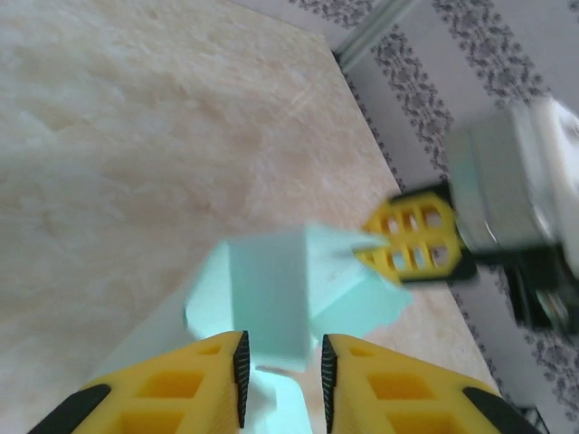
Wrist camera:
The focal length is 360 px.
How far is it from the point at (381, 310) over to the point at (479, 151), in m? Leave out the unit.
0.187
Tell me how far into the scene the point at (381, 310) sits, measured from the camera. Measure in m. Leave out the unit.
0.271
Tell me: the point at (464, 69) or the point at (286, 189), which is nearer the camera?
point at (286, 189)
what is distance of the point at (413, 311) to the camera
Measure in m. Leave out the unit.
0.480
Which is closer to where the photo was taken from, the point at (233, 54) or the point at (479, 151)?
point at (479, 151)
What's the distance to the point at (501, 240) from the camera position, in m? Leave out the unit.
0.104
